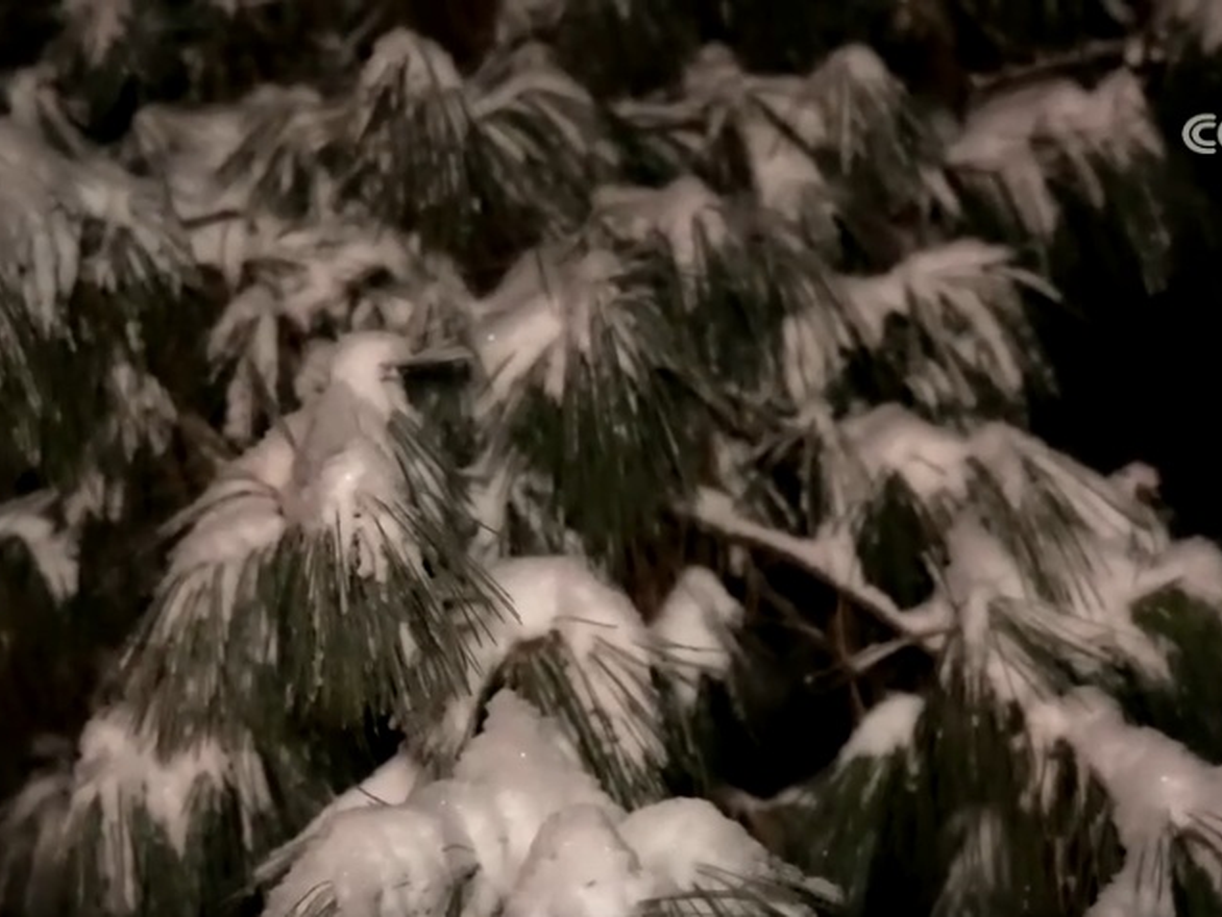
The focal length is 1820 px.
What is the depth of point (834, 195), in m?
0.823
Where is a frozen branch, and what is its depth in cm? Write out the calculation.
Location: (821, 568)
Endpoints: (698, 498), (942, 635)
Apparent size = sqrt((942 - 698)^2 + (635 - 498)^2) = 280 px
Physical size: about 12.0 cm
Distance = focal length * physical size / apparent size = 1820 * 12.0 / 280 = 78.0 cm
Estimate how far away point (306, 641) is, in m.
0.622
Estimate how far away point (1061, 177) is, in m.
0.839
